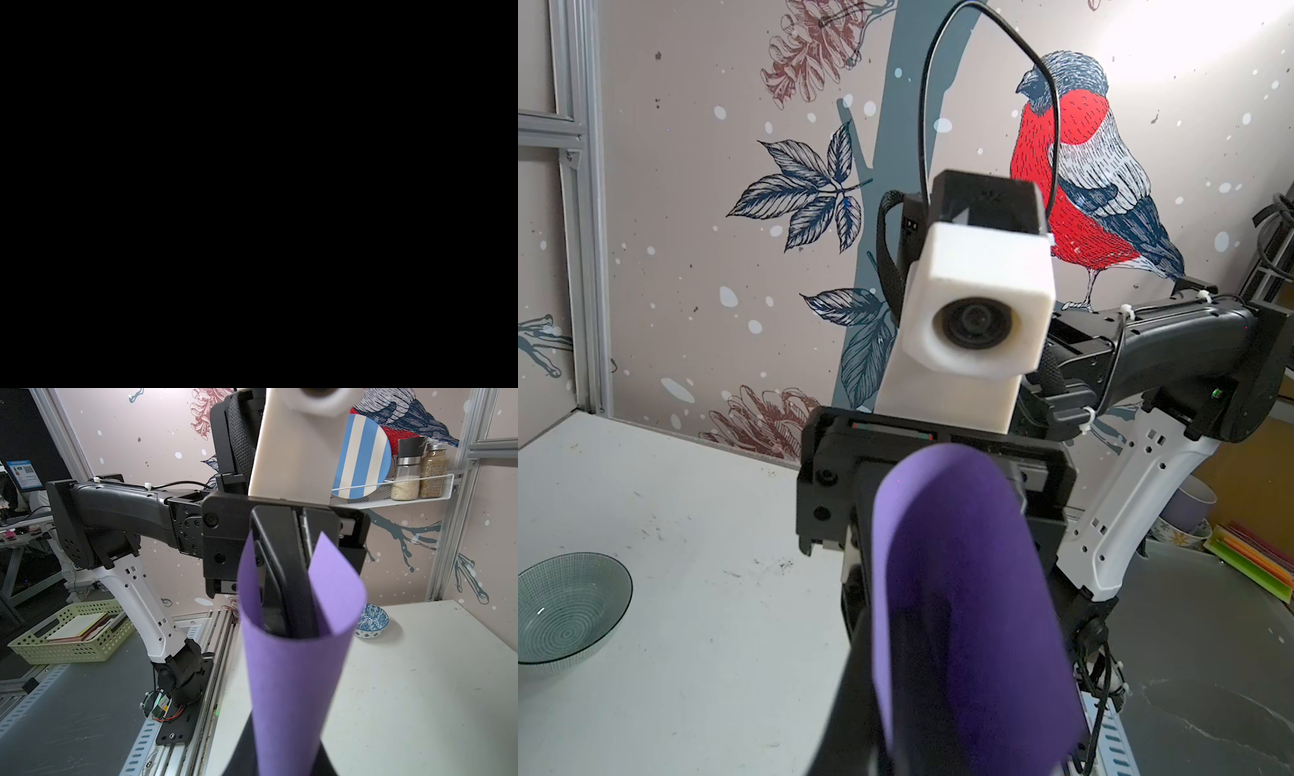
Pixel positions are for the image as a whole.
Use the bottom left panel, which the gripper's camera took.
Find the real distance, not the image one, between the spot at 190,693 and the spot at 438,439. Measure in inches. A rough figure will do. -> 34 in.
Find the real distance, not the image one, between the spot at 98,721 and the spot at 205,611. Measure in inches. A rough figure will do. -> 16 in.
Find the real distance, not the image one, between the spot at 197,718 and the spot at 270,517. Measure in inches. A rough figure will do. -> 20 in.
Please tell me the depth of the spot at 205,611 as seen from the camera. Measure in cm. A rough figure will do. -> 84 cm.
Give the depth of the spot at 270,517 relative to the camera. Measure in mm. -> 103 mm.
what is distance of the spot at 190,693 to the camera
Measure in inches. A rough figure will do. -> 20 in.
